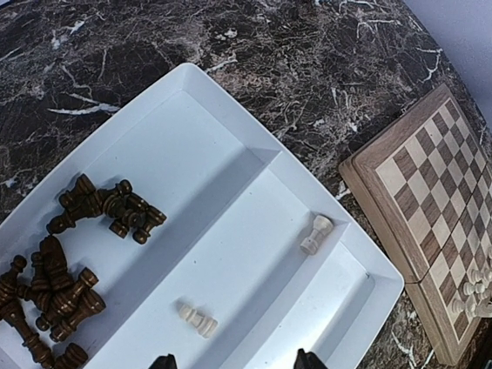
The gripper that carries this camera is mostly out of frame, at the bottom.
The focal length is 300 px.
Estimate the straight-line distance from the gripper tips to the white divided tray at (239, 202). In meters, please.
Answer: 0.158 meters
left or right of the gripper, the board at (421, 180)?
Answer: right
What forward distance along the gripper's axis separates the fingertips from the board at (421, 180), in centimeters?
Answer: 20.8 centimeters
